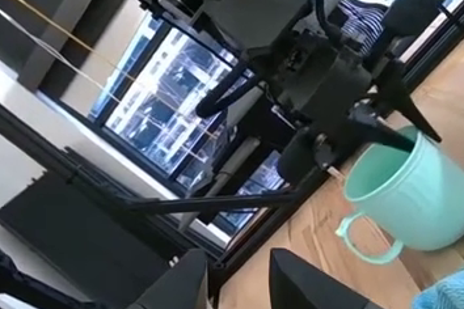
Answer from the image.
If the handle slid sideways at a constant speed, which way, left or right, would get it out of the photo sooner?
right
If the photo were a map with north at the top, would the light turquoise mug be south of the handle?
no
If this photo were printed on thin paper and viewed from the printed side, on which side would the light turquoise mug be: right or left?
right
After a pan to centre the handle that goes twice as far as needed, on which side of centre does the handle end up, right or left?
left
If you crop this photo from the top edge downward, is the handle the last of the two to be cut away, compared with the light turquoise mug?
yes
